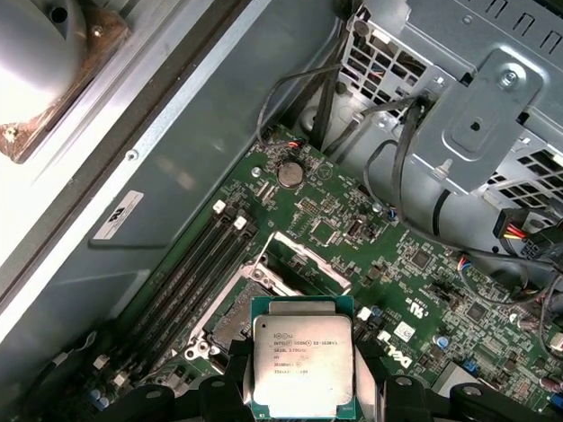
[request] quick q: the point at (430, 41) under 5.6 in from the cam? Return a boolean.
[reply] false
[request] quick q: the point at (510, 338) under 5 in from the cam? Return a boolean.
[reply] false
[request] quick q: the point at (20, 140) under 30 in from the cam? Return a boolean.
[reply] true
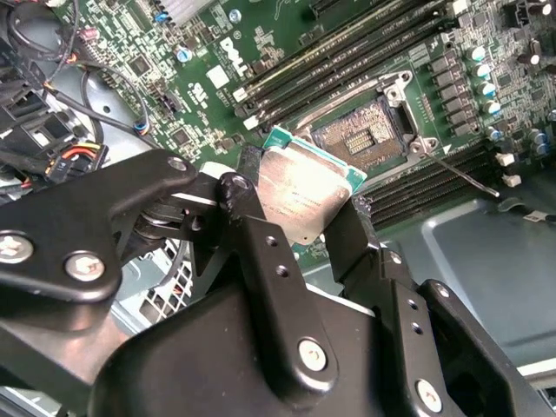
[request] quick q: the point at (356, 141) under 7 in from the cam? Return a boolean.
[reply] false
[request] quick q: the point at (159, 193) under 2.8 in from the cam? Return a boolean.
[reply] false
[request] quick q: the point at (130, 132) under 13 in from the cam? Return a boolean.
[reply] true
